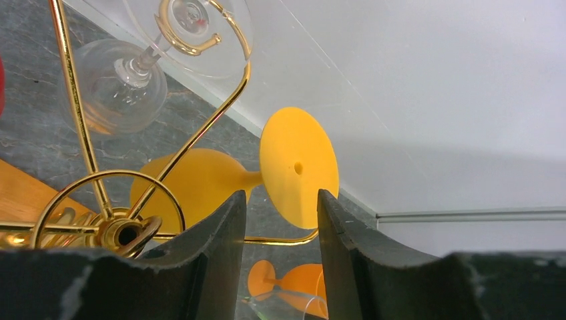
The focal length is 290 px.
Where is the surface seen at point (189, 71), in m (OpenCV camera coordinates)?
(-0.177, -0.161, 0.518)

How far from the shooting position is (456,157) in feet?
2.047

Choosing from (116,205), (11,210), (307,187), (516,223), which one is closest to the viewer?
(307,187)

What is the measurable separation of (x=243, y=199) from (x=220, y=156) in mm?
97

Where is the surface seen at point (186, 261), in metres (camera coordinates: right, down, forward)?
(-0.023, 0.023, 0.065)

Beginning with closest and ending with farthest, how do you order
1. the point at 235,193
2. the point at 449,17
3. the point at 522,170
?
the point at 235,193
the point at 449,17
the point at 522,170

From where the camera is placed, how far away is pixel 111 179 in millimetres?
403

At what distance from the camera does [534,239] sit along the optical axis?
0.750 metres

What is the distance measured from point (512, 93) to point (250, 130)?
1.522 ft

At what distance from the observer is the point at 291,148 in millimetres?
175

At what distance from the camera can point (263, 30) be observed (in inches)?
16.53

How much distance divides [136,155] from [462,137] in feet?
1.914

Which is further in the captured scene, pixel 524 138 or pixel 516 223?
pixel 516 223

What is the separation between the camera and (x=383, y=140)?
2.034 feet

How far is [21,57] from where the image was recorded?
350mm

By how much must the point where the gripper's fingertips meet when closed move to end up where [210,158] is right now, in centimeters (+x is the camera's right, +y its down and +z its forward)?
(-5.5, -2.0, 6.6)

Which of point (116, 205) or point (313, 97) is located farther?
point (313, 97)

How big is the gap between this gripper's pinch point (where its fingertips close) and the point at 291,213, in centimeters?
1.7

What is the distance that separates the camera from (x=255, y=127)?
2.070 feet

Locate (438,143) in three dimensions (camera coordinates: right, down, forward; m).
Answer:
(0.311, -0.037, 0.590)

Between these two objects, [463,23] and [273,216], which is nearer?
[463,23]

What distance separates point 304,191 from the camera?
0.573ft

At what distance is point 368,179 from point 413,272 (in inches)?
30.86

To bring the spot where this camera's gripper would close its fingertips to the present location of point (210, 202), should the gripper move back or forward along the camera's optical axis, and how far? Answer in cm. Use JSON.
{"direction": "forward", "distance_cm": 4.8}

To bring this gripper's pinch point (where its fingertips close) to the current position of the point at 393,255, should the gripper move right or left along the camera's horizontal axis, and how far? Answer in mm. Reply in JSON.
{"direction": "right", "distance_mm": 28}

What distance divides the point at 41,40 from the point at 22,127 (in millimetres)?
119

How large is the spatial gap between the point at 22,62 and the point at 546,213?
111.2 cm
